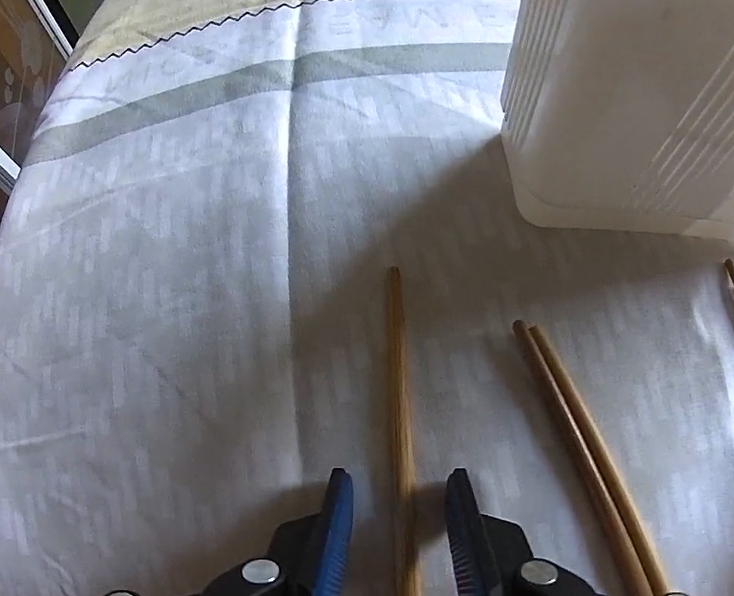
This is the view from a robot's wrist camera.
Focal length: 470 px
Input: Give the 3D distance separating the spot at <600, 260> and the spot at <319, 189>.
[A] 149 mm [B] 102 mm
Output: B
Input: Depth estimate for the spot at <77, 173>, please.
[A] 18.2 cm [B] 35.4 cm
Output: A
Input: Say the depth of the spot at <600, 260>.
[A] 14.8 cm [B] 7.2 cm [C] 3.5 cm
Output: A
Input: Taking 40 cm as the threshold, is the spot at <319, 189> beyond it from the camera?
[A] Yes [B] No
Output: B
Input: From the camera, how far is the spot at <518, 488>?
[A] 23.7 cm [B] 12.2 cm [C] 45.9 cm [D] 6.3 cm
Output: B
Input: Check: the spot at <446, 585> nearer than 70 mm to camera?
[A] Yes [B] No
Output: B
